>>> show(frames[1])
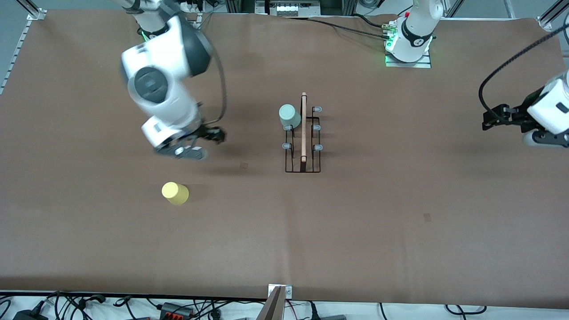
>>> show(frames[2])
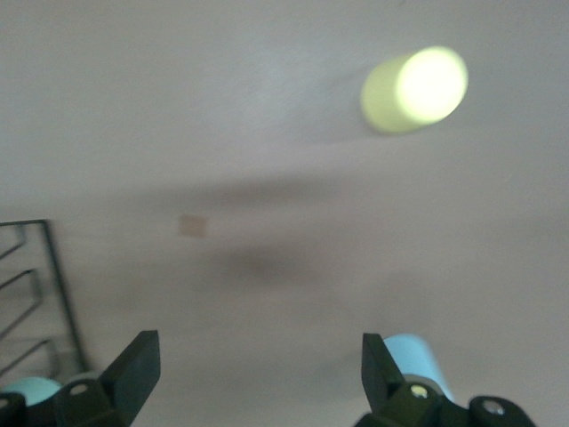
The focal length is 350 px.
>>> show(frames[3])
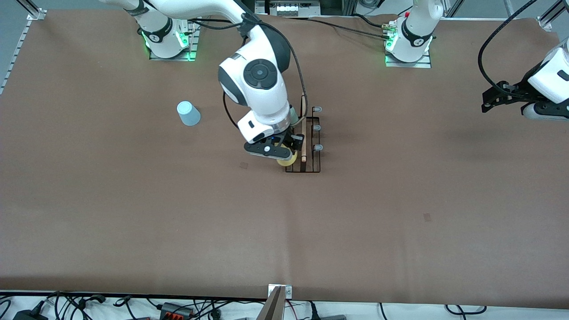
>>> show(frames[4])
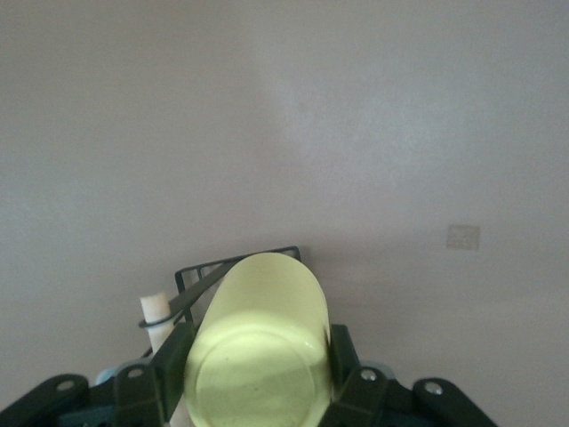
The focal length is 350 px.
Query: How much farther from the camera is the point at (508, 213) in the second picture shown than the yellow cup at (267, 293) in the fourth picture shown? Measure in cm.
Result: 24.2 cm
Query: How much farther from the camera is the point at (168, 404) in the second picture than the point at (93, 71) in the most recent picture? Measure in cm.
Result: 6.3 cm
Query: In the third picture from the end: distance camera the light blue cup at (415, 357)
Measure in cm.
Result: 38.6 cm
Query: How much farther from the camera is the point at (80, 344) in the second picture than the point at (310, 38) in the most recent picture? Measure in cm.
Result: 7.3 cm
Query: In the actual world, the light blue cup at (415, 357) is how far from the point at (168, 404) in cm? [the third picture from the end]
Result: 30.9 cm
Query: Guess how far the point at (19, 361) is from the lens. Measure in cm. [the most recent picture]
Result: 40.4 cm
